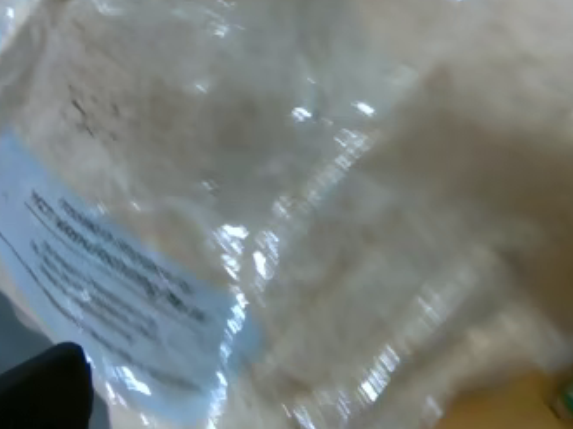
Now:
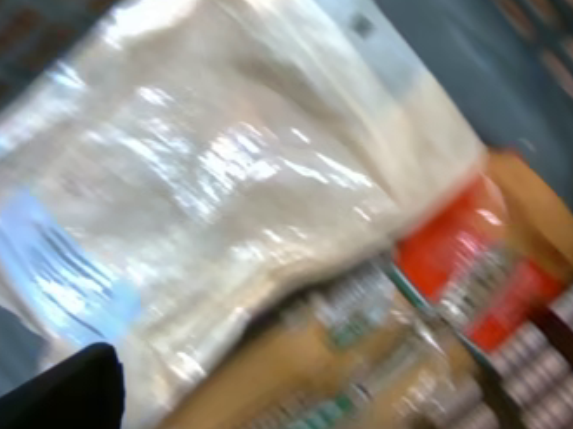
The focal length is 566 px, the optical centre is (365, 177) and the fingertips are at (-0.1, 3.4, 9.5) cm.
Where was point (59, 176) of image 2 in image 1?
[56, 98]
